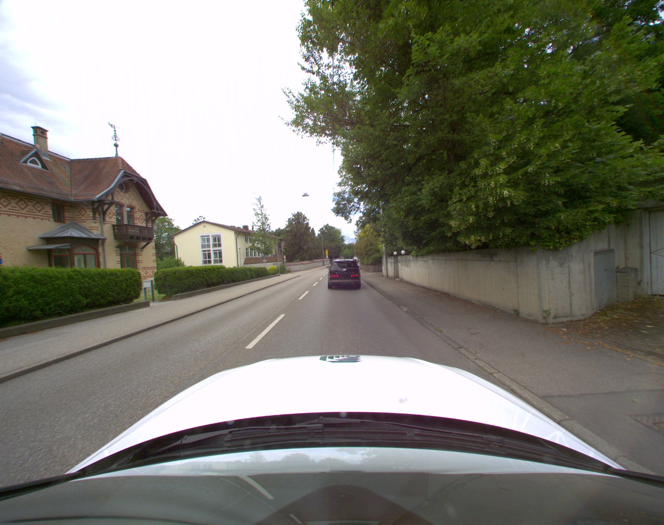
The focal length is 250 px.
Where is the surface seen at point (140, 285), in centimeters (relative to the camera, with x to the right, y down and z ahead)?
(-852, 107, 1081)

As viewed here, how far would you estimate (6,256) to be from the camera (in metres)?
14.1

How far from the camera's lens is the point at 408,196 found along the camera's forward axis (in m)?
6.65

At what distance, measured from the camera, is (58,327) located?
7.28 m

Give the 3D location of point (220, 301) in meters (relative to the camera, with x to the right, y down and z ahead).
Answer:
(-5.64, 1.92, 12.01)

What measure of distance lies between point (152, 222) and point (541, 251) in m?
28.6

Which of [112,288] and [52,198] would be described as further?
[52,198]

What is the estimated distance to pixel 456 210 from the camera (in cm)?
480

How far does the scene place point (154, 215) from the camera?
22822 millimetres

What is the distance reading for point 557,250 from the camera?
4.91 metres

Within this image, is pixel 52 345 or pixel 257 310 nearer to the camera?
pixel 52 345

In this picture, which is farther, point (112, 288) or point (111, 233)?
point (111, 233)

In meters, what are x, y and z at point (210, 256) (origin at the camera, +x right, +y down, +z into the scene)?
(-25.77, -0.94, 50.66)

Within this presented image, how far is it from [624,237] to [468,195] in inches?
211

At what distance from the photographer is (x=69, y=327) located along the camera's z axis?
24.2ft

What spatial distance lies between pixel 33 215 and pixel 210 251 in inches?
1262

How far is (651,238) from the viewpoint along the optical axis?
6.20 metres

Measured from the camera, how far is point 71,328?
7194mm

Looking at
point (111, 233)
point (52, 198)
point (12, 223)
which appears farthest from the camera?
point (111, 233)

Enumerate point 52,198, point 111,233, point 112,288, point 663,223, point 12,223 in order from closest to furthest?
1. point 663,223
2. point 112,288
3. point 12,223
4. point 52,198
5. point 111,233

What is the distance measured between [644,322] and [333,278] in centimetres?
1048

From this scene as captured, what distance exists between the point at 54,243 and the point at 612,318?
26435mm

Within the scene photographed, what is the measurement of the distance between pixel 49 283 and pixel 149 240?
16865 millimetres
